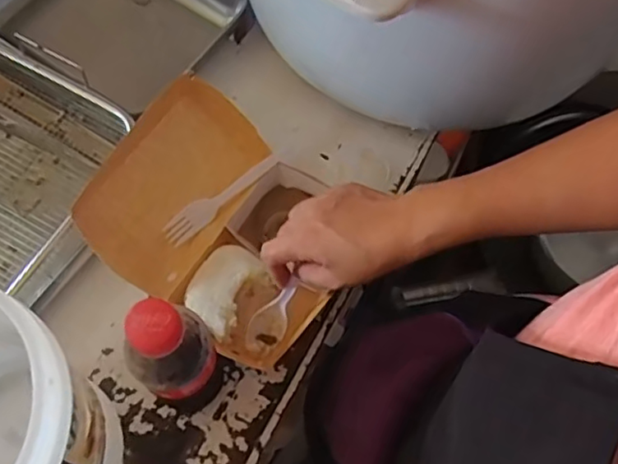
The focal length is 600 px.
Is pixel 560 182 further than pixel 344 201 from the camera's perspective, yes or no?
No

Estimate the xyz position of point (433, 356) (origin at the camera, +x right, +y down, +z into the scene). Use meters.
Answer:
(0.080, 0.080, 0.384)

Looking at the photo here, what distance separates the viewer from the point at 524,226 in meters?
0.404

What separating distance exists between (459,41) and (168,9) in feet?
1.199

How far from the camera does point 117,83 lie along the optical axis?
0.683 metres

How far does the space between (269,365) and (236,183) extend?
0.566ft

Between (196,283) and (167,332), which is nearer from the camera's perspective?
(167,332)

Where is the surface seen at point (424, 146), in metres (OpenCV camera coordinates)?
(0.119, -0.089, 0.620)

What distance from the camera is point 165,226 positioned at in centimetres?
54.1

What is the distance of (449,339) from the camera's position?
38.9 centimetres

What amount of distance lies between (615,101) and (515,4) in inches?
36.18

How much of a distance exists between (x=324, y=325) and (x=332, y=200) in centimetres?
13.5

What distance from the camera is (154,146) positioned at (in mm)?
544

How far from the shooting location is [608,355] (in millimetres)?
215

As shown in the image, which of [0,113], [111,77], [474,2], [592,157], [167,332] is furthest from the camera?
[111,77]

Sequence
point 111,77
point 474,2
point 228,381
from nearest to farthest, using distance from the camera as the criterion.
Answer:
point 474,2 → point 228,381 → point 111,77

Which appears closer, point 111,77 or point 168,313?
point 168,313

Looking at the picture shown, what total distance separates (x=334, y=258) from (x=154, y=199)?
7.61 inches

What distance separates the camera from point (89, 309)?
530 millimetres

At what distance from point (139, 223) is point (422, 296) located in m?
0.393

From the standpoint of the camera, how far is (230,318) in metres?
0.508

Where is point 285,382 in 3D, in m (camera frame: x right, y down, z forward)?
(-0.020, 0.131, 0.521)

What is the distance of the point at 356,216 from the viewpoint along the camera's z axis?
442mm
